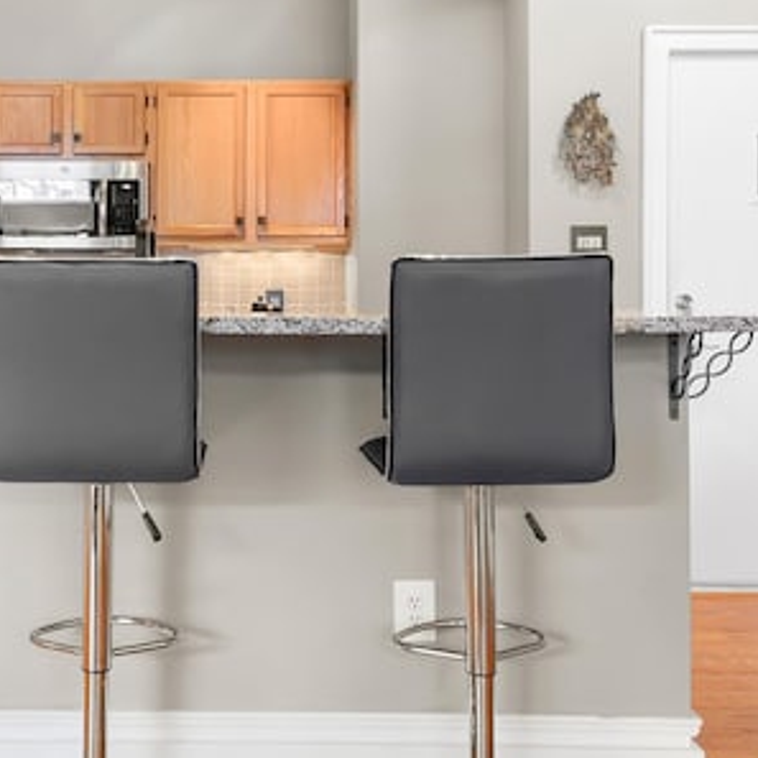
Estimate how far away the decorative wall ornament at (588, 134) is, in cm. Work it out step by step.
Opposite edges: (591, 91), (591, 187)
Actual size: about 36.9 cm
Size in the image = 187 - 91 = 96 px
Focal length: about 1000 px
Depth = focal length * actual size / size in the image = 1000 * 36.9 / 96 = 384.4 cm
